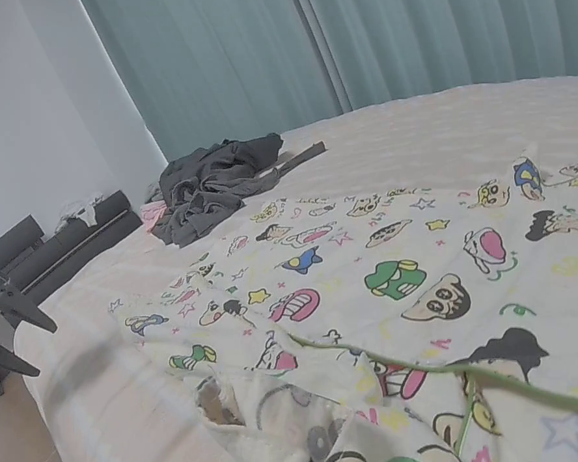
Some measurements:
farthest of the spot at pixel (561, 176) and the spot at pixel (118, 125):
spot at pixel (118, 125)
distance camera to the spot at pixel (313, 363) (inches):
7.1
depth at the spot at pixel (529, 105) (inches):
25.6
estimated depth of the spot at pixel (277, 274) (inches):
13.6
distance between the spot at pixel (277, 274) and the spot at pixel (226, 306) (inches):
2.8
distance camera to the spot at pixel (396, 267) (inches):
11.0
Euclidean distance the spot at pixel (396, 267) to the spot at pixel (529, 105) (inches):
25.7
